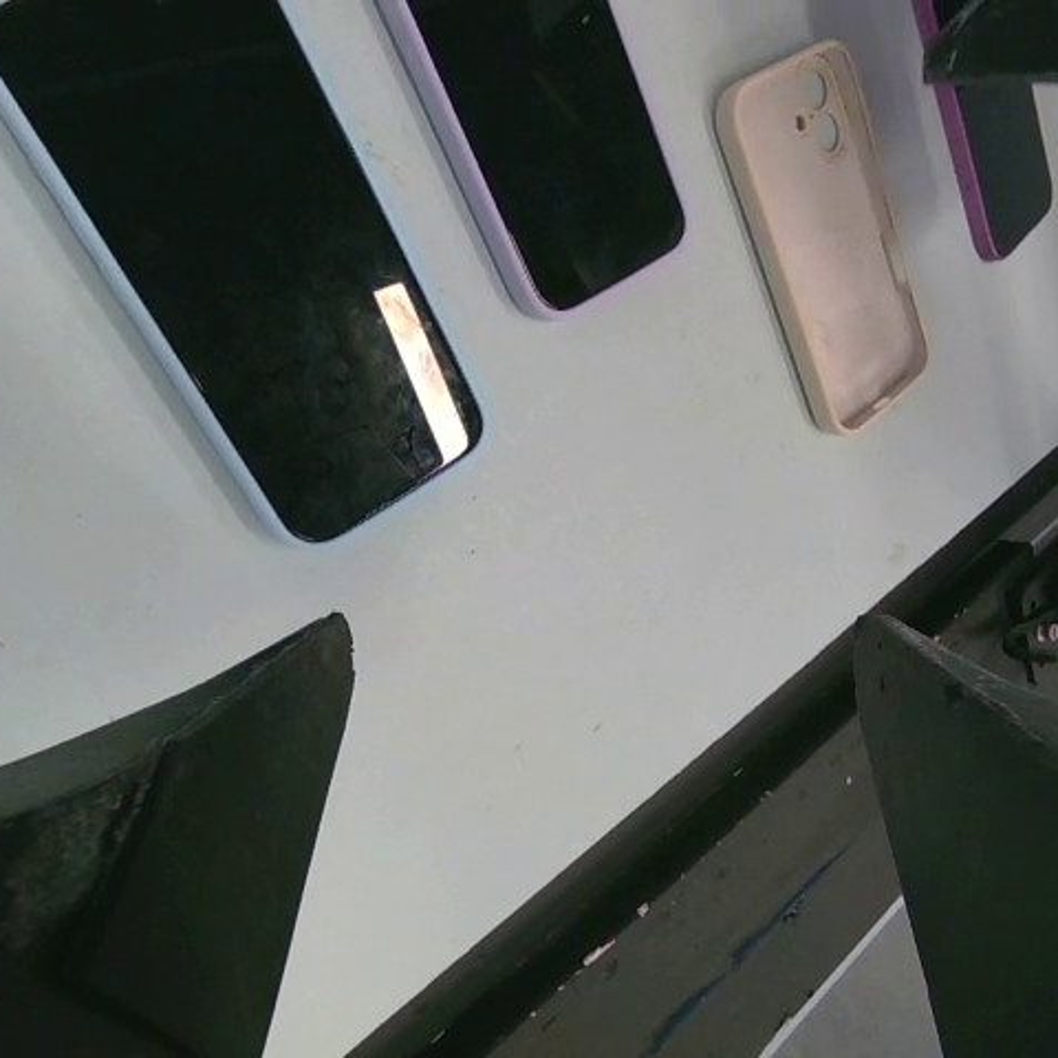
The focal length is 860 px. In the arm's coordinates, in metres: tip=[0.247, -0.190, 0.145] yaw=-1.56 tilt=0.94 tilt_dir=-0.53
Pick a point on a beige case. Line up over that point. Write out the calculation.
Beige case: pixel (814, 203)
Spot straight below the gripper: (342, 552)
Error right in the image ≈ 0.204 m
Error up in the image ≈ 0.131 m
Image right, in the arm's axes = (cos(yaw), sin(yaw)) = (cos(-1.56), sin(-1.56)) = (0.011, -1.000)
Image up, in the arm's axes = (-sin(yaw), cos(yaw)) = (1.000, 0.011)
Move = error right × image right + error up × image up = 0.204 × (0.011, -1.000) + 0.131 × (1.000, 0.011) = (0.133, -0.203) m
Target = tip + move = (0.247, -0.190) + (0.133, -0.203) = (0.380, -0.393) m
Length of the move = √(0.133² + (-0.203)²) = 0.243 m
Already lined up (within 0.02 m)? 0.243 ≥ 0.02, so no
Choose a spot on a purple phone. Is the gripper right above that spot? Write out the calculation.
Purple phone: pixel (990, 120)
Spot straight below the gripper: (342, 552)
Error right in the image ≈ 0.242 m
Error up in the image ≈ 0.155 m
Image right, in the arm's axes = (cos(yaw), sin(yaw)) = (cos(-1.56), sin(-1.56)) = (0.011, -1.000)
Image up, in the arm's axes = (-sin(yaw), cos(yaw)) = (1.000, 0.011)
Move = error right × image right + error up × image up = 0.242 × (0.011, -1.000) + 0.155 × (1.000, 0.011) = (0.158, -0.240) m
Target = tip + move = (0.247, -0.190) + (0.158, -0.240) = (0.405, -0.430) m
Length of the move = √(0.158² + (-0.240)²) = 0.287 m
Lined up (within 0.02 m)? 0.287 ≥ 0.02, so no
